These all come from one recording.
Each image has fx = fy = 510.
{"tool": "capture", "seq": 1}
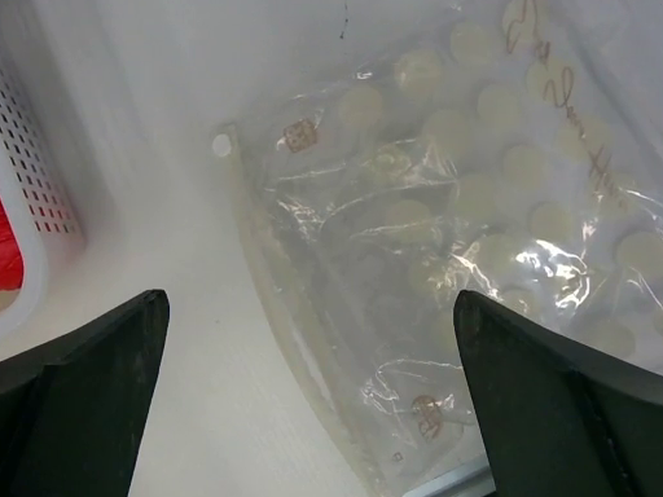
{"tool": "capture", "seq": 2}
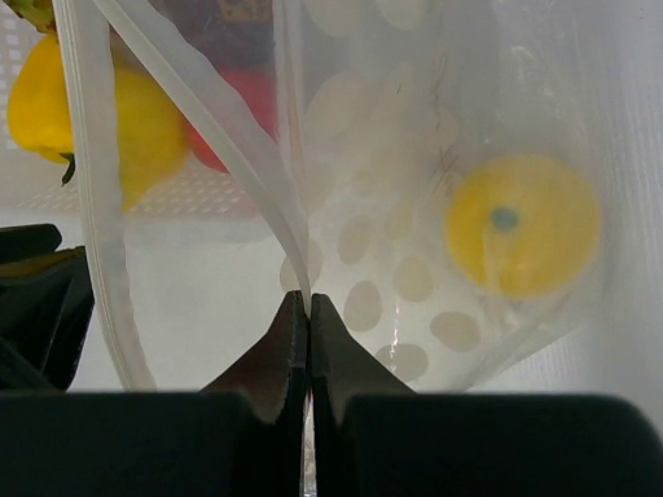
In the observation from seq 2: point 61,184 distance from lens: 356 mm
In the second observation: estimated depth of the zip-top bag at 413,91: 316 mm
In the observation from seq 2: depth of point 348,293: 355 mm
